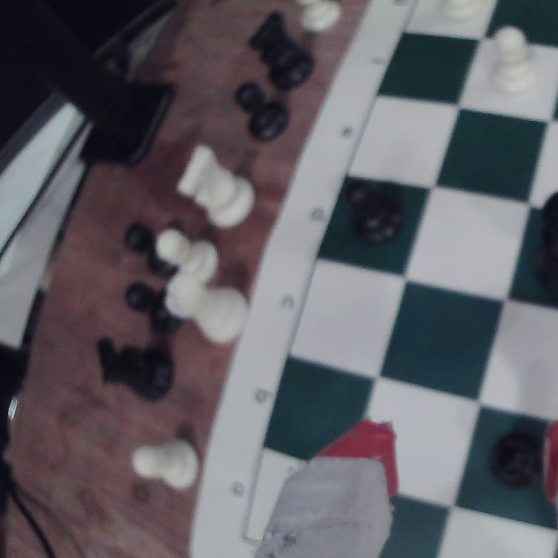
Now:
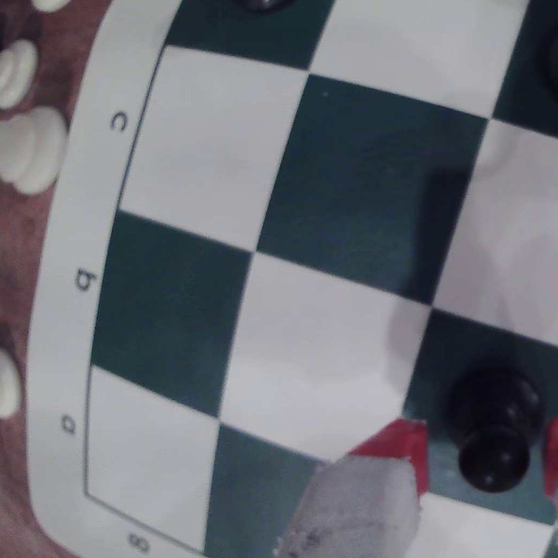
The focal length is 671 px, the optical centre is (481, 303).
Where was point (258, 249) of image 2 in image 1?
[381, 375]
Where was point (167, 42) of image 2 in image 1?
[319, 257]
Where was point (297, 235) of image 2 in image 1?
[403, 368]
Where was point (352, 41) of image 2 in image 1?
[428, 260]
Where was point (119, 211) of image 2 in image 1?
[289, 355]
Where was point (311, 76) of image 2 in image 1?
[408, 282]
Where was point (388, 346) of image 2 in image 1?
[456, 427]
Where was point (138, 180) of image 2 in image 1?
[303, 338]
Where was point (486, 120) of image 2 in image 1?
[503, 301]
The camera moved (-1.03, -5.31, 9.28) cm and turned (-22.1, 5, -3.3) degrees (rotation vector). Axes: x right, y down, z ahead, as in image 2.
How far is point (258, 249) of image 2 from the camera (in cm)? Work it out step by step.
Same point in image 1: (381, 375)
Lens distortion: too large to triangulate
Estimated depth ≈ 12.2 cm
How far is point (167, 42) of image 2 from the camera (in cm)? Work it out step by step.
Same point in image 1: (319, 257)
Lens distortion: too large to triangulate
Estimated depth ≈ 11.7 cm
